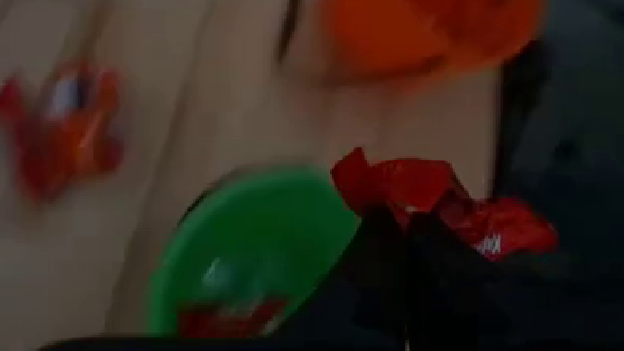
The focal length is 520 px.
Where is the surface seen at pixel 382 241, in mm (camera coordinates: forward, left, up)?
(87, -12, -11)

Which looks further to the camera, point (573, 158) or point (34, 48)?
point (573, 158)

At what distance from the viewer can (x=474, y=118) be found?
562mm

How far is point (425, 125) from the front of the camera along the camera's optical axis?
53.4 cm

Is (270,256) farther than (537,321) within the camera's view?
Yes

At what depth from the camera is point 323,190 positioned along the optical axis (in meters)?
0.335

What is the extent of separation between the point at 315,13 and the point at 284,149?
5.59 inches

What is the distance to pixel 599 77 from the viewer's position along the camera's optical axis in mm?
1918

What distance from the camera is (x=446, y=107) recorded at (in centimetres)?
54.9

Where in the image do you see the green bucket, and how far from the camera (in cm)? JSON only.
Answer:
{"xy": [249, 244], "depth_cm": 41.0}

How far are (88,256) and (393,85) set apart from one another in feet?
1.040

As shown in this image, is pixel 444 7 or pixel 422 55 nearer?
pixel 422 55

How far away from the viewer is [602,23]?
1990 mm

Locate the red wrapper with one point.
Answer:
(442, 205)

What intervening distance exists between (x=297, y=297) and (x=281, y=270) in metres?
0.025

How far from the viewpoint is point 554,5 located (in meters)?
1.896

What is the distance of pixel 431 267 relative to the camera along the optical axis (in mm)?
78

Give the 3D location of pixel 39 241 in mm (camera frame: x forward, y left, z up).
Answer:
(383, 191, -46)

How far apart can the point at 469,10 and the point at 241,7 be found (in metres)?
0.229
